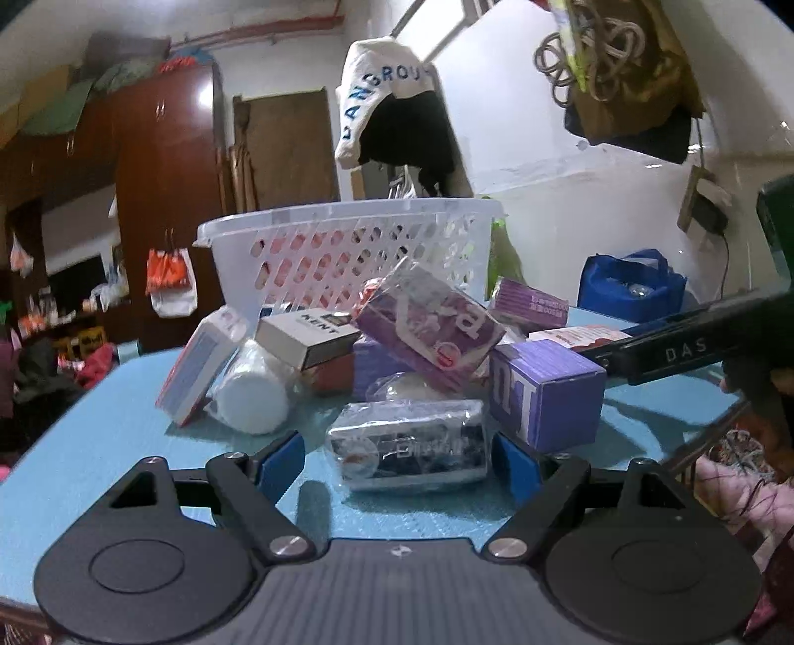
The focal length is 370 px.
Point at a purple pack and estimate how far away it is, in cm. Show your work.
Location: (427, 328)
Endpoints: (378, 285), (482, 364)
Apparent size = sqrt((482 - 378)^2 + (364 - 285)^2) = 131 px
Real size ≈ 6.6 cm
Depth = focal length * real size / apparent size = 370 * 6.6 / 131 = 18.6 cm
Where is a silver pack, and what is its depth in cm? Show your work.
Location: (410, 444)
Endpoints: (326, 447), (490, 445)
Apparent size = sqrt((490 - 326)^2 + (447 - 445)^2) = 164 px
Real size ≈ 6.3 cm
Depth = focal length * real size / apparent size = 370 * 6.3 / 164 = 14.2 cm
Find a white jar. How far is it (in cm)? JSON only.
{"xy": [250, 395], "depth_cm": 19.0}
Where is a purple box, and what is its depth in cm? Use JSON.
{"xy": [546, 392], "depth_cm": 15.2}
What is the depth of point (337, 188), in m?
2.84
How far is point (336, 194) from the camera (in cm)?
284.6
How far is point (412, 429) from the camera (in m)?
0.14
